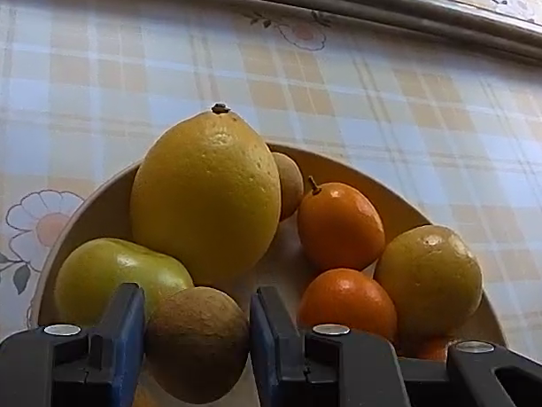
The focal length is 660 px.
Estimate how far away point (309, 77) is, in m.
0.37
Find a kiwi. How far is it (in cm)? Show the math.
Pixel: (197, 330)
Edge pixels: (197, 287), (197, 403)
Span in pixels = 403 - 287 = 116 px
Physical span ~ 2.5 cm
Distance from the camera = focal length * physical span / span in pixels = 660 * 2.5 / 116 = 14.2 cm
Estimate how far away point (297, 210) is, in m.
0.28
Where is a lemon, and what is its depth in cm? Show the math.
Pixel: (207, 182)
Edge pixels: (148, 151), (272, 239)
Span in pixels = sqrt((272 - 148)**2 + (239 - 151)**2) = 152 px
Physical span ~ 5.6 cm
Distance from the camera = focal length * physical span / span in pixels = 660 * 5.6 / 152 = 24.3 cm
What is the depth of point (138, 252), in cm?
21.4
